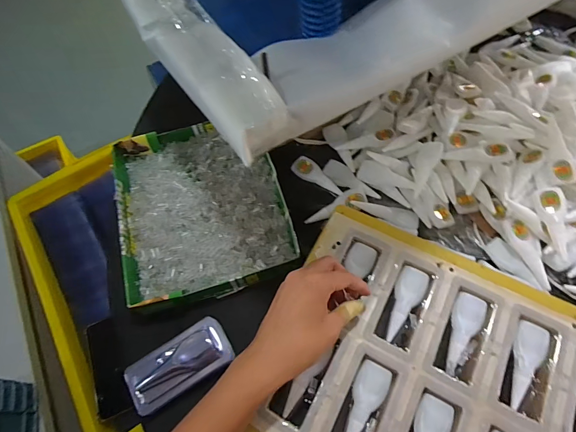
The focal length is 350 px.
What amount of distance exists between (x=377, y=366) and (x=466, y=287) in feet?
0.430

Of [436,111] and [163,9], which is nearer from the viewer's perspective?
[163,9]

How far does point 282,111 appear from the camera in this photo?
1.149 ft

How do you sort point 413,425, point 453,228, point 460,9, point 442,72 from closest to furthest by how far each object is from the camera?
point 413,425, point 460,9, point 453,228, point 442,72

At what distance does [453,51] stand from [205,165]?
348mm

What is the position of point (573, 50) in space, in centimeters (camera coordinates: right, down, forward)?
(46.1, -26.8, 58.6)

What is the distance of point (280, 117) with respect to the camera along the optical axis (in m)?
0.352

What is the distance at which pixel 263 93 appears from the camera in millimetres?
347

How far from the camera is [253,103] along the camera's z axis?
0.349 metres

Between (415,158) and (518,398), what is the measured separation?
0.955 ft

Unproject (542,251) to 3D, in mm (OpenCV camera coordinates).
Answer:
(300, 42, 428)

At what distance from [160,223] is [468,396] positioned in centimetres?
39.5

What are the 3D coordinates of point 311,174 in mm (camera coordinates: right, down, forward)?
(32, -58, 495)

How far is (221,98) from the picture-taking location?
35.8 cm

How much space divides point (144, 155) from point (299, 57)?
29.3 centimetres

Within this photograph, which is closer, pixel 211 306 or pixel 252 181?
pixel 211 306

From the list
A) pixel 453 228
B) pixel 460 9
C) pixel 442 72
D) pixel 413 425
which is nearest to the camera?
pixel 413 425

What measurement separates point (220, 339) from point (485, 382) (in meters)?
0.269

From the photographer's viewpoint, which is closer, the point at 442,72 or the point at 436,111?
the point at 436,111

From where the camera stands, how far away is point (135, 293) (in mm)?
412

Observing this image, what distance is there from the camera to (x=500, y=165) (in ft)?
1.480

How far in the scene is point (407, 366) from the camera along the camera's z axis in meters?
0.352

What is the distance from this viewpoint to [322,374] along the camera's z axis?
1.170 feet
